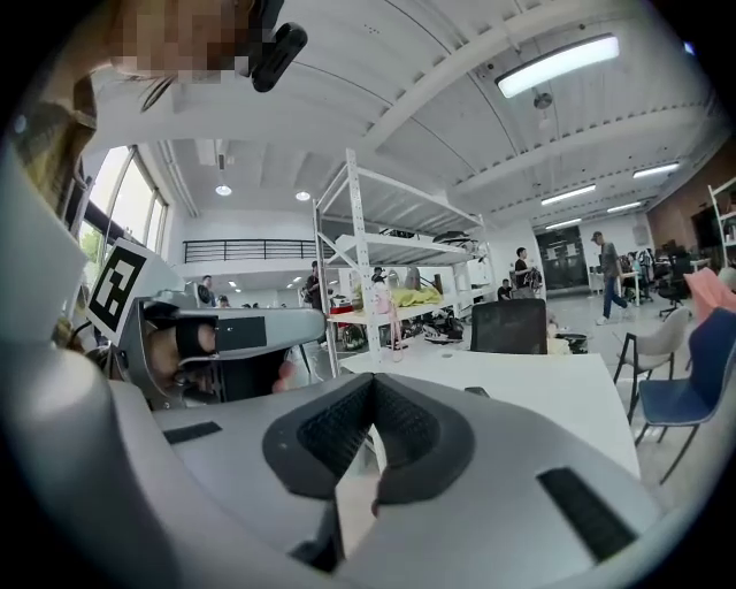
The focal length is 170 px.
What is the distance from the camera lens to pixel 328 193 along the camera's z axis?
3.750 ft

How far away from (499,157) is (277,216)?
7418 mm

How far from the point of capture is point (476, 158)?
200.0cm

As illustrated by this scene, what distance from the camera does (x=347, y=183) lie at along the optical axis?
1006 millimetres

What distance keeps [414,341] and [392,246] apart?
40.06 inches

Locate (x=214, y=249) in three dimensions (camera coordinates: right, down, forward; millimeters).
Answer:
(-5922, -1459, 5060)

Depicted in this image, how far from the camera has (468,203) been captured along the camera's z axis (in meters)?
3.39

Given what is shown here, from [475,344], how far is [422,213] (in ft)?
4.13

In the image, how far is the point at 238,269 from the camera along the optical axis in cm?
546.1

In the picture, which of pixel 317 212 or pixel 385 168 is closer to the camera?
pixel 317 212

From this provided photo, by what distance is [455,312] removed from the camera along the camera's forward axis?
242.5cm

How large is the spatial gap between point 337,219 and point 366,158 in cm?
100.4

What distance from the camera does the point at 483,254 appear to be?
160.0cm

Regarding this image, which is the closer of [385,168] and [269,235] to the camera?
[385,168]

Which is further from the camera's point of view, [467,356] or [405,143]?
[405,143]

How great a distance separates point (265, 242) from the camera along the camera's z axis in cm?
599.2

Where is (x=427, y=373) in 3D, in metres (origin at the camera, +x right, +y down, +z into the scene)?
(0.247, 0.387, 0.720)

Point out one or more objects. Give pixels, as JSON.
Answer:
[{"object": "white table", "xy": [553, 387]}, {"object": "glasses case", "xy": [476, 394]}]
